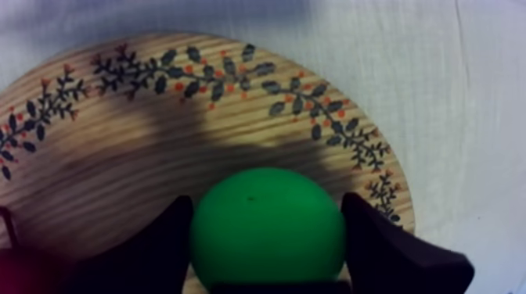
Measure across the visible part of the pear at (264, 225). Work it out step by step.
Physical size ~ 6.4 cm
Opposite edges: (190, 231), (343, 220)
Apparent size = sqrt((343 - 190)**2 + (231 - 220)**2) = 153 px
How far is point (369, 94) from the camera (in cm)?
16.8
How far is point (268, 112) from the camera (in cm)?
14.4
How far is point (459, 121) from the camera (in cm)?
19.4
